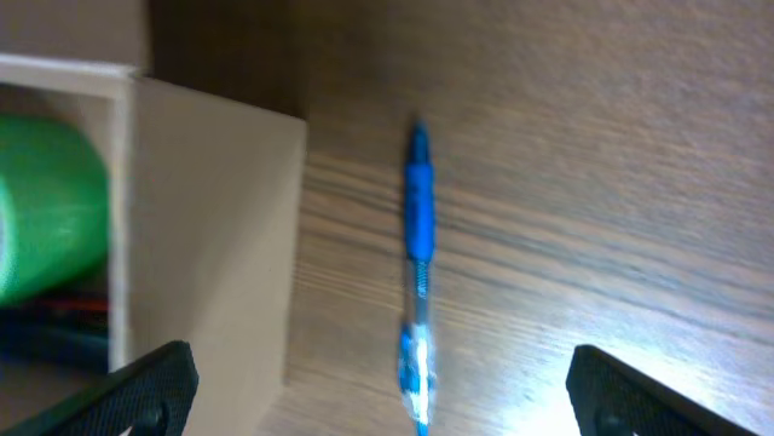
Relative to the hand, does the blue pen at (417, 349) fall on the left or right?
[A] left
[B] right
[B] right

For alignment with the green tape roll at (52, 168), what lateral step should the arm take?
[A] right by 14.0 centimetres
[B] left by 14.0 centimetres
[B] left by 14.0 centimetres

camera view, up or down, to get the fingers pointed at the green tape roll at (52, 168)
[A] down
[B] up
[B] up

How far forward must the end effector still travel before its fingertips draw even with the blue pen at (417, 349)?
[A] 6.9 centimetres
[B] 14.0 centimetres
[A] 6.9 centimetres

